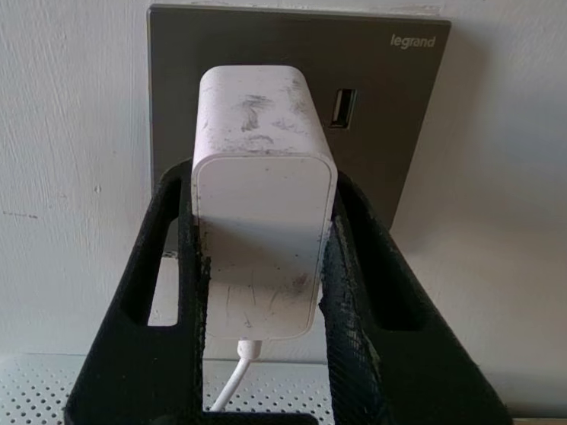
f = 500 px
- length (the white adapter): 71 mm
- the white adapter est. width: 30 mm
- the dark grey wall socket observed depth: 157 mm
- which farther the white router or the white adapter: the white router
